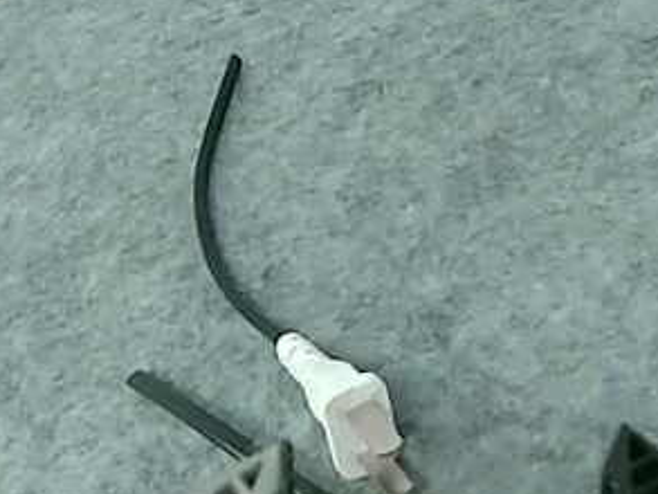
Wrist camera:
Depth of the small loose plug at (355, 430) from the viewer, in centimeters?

20.2 centimeters.

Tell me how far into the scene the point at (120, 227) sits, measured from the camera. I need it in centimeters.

30.0 centimeters.

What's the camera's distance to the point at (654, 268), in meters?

0.215 meters.

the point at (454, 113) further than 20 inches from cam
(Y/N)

N.

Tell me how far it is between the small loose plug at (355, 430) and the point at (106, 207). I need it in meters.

0.137 meters.

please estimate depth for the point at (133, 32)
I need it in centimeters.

36.5 centimeters.

